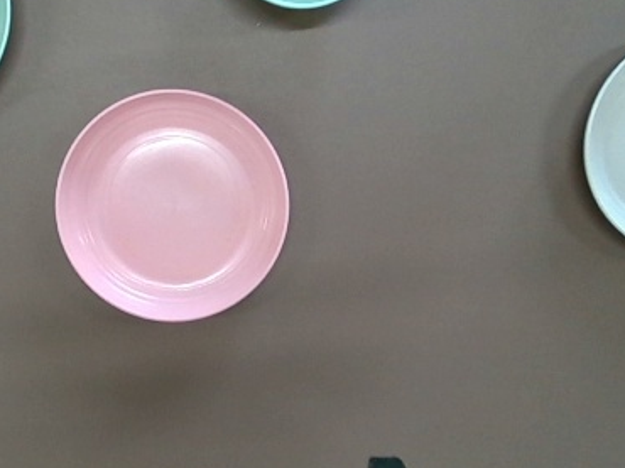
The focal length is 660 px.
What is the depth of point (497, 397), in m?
0.603
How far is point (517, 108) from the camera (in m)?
0.575
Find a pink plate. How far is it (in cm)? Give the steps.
Pixel: (173, 185)
Edge pixels: (56, 205), (288, 205)
Apparent span = 288 − 56 = 232 px
Real span ≈ 19.7 cm
Depth = focal length × real span / apparent span = 660 × 19.7 / 232 = 56.0 cm
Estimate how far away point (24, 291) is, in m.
0.587
